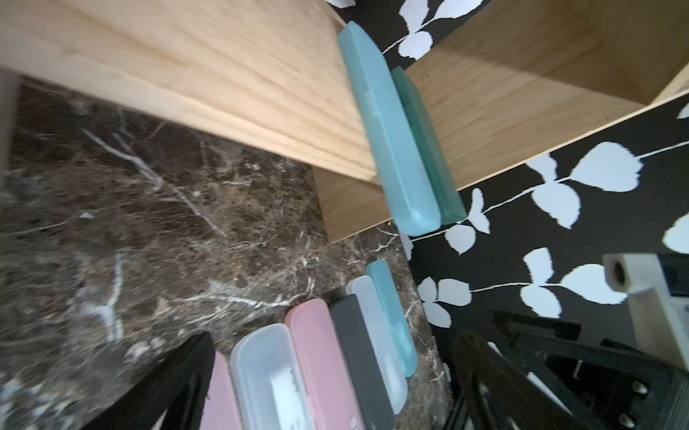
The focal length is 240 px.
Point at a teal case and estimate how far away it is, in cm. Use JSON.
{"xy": [410, 197], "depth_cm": 18.5}
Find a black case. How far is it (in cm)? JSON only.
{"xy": [350, 327], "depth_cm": 39.0}
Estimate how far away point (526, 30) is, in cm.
28.6
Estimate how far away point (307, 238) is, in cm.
42.1
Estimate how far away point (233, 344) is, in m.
0.274
